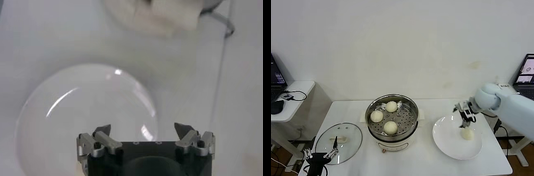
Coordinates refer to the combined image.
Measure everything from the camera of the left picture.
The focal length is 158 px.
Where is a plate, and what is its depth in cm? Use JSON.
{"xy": [54, 124], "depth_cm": 34.7}
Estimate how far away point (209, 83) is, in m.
0.498
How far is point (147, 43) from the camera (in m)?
0.425
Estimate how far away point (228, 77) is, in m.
0.524
